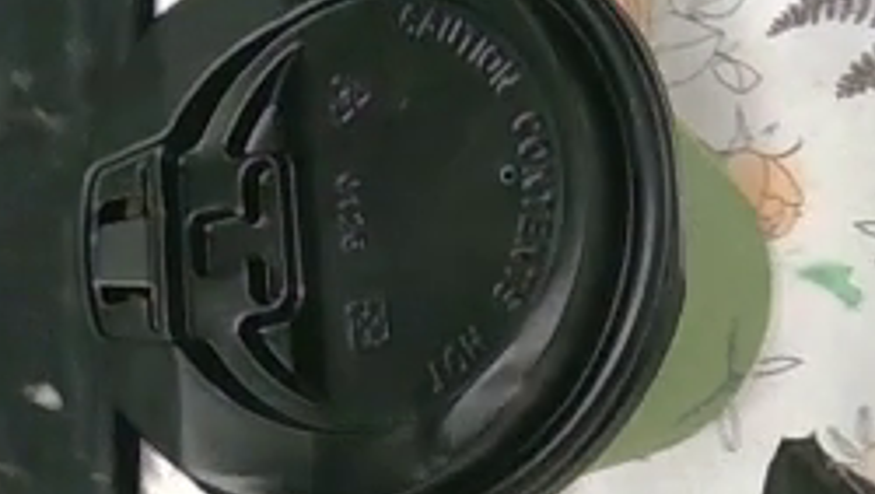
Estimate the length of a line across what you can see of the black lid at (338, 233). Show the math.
Actual size ~ 8.3 cm
Endpoints: (87, 255), (676, 204)
Apparent size = sqrt((676 - 87)**2 + (255 - 204)**2) = 591 px
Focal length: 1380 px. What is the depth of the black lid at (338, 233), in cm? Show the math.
Depth = focal length * actual size / apparent size = 1380 * 8.3 / 591 = 19.4 cm
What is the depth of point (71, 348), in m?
0.367
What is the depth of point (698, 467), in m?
0.274
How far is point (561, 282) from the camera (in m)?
0.166
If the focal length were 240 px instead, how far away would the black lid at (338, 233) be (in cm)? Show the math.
Depth = focal length * actual size / apparent size = 240 * 8.3 / 591 = 3.4 cm
